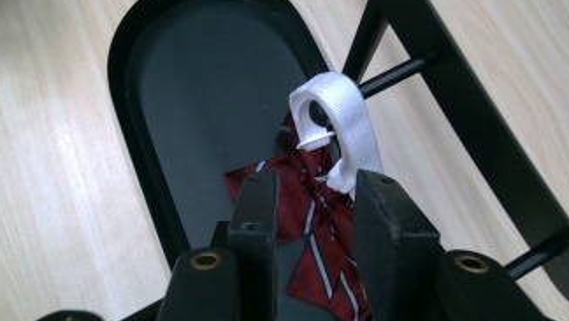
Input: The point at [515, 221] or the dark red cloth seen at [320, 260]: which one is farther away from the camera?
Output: the dark red cloth seen at [320, 260]
